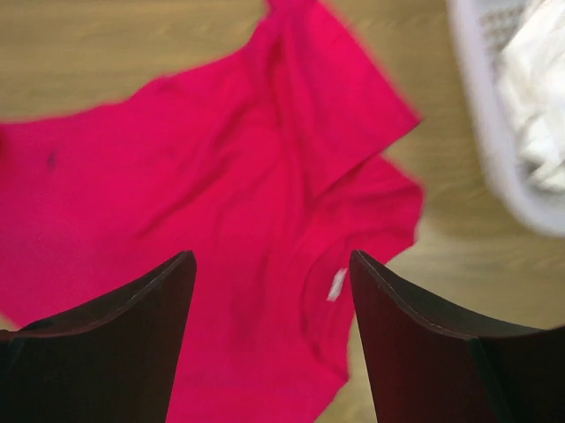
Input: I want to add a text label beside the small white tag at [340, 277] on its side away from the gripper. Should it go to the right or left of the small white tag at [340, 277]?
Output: right
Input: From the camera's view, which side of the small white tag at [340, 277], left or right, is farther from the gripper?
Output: right
